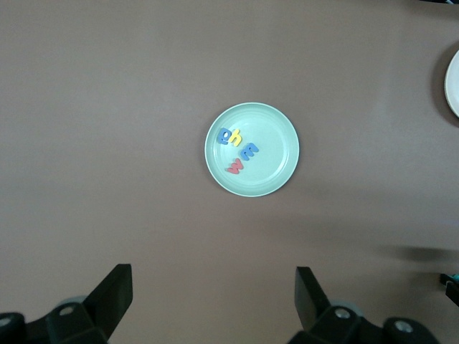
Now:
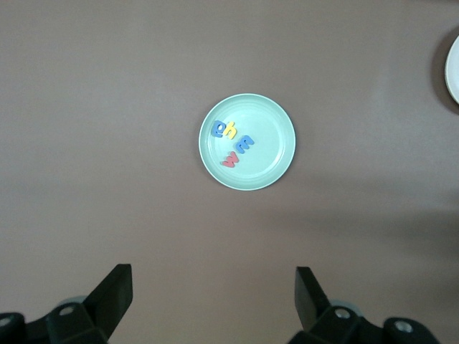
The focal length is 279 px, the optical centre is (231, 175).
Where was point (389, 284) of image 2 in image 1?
[389, 292]
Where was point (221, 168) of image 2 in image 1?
[225, 174]
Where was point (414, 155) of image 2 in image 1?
[414, 165]
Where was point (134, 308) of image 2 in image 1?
[136, 312]
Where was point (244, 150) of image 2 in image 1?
[249, 158]
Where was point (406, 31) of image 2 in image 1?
[407, 45]
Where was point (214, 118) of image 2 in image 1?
[220, 126]
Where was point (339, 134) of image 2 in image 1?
[342, 143]
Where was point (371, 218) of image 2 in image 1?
[372, 227]
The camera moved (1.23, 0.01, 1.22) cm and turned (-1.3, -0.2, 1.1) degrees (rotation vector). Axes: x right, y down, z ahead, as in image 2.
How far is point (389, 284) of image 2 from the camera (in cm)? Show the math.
In image 1: (389, 292)
Lens distortion: small
Without the rotation = (389, 292) rotated by (1.3, 0.2, -1.1) degrees = (391, 282)
Shift in x = 391 - 389 = 2 px, too small to triangulate
Estimated depth ≈ 62.7 cm
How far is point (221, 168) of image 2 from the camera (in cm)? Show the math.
In image 1: (225, 174)
Lens distortion: small
Without the rotation = (225, 174) rotated by (1.3, 0.2, -1.1) degrees = (226, 168)
Shift in x = 226 - 221 = 5 px, too small to triangulate
Estimated depth ≈ 60.1 cm
